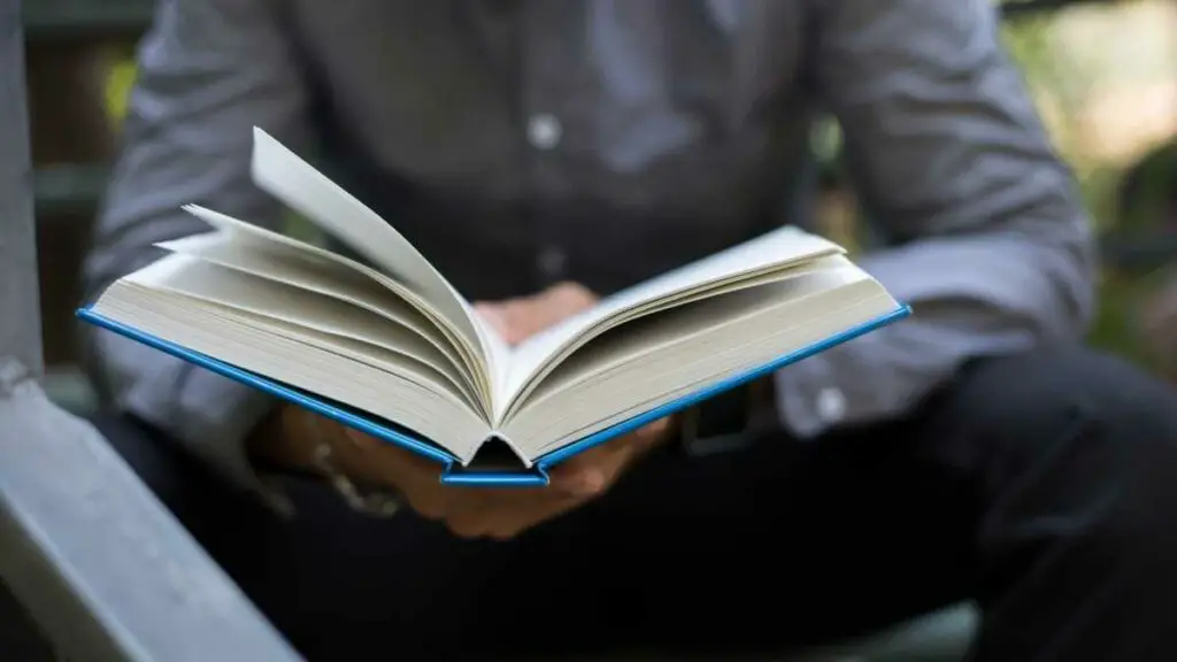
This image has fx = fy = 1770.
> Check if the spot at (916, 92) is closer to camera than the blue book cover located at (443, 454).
no
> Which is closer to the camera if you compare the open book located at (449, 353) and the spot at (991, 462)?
open book located at (449, 353)
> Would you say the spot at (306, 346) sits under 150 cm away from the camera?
yes
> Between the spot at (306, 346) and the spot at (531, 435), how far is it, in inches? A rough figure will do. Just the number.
3
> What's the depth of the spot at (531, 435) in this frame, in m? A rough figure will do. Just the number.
0.58
